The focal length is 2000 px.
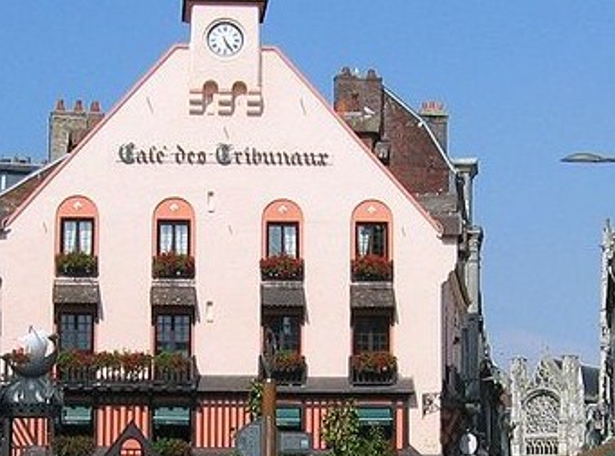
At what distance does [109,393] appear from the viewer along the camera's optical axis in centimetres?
5654

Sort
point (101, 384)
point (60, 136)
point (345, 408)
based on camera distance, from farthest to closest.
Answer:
point (60, 136) > point (101, 384) > point (345, 408)

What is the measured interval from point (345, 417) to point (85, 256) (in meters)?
19.2

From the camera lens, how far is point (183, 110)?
57907 millimetres

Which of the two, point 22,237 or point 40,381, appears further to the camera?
point 22,237

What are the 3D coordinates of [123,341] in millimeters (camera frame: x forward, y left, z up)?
(57549, 5320, -3283)

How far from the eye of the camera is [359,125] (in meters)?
67.2

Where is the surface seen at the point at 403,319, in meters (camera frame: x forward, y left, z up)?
(58.38, -2.79, -2.69)

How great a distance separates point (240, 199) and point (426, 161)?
15.0 m

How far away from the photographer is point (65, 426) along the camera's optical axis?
56525mm

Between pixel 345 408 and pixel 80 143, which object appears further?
pixel 80 143

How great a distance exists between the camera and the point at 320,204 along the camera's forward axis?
58.2 m

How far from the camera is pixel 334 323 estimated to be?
57.9m

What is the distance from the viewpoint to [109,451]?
56.1 meters

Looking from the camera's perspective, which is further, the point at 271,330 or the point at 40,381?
the point at 271,330

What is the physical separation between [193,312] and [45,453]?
6705 mm

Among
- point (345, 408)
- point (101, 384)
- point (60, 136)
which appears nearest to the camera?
point (345, 408)

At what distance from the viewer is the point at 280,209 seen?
58106 mm

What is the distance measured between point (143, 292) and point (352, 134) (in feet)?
25.0

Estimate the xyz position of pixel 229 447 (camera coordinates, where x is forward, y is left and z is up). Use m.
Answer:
(56.72, 2.21, -6.27)

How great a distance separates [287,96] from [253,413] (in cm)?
1610

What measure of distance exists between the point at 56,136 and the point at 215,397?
13910mm

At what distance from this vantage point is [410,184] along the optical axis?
71.7 metres
